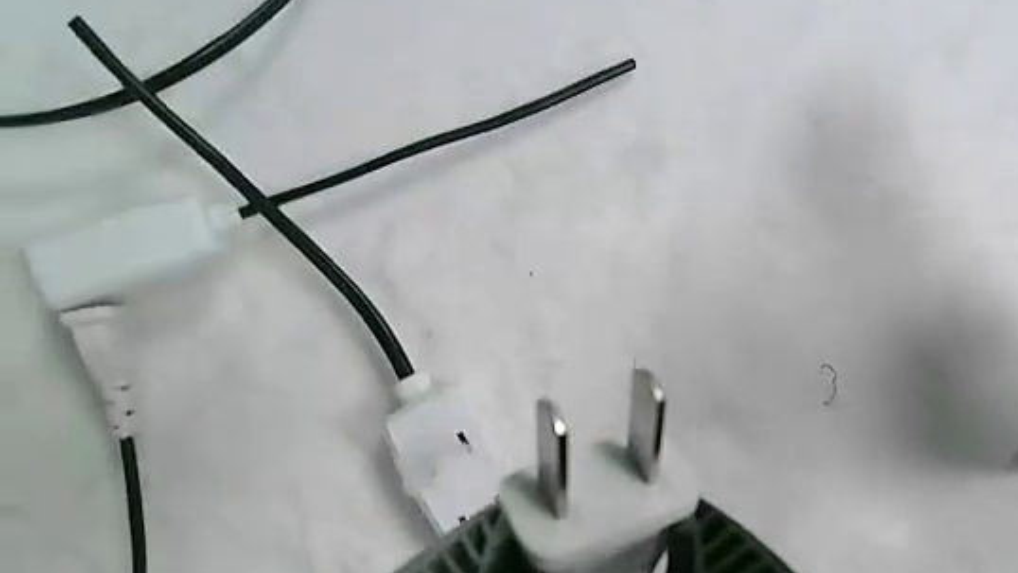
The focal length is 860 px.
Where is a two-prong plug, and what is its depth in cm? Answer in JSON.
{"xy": [591, 519], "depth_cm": 12.0}
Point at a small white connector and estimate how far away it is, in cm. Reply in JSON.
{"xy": [443, 462], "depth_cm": 26.5}
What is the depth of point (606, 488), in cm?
12.5
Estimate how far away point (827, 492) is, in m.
0.29
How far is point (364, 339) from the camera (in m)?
0.27
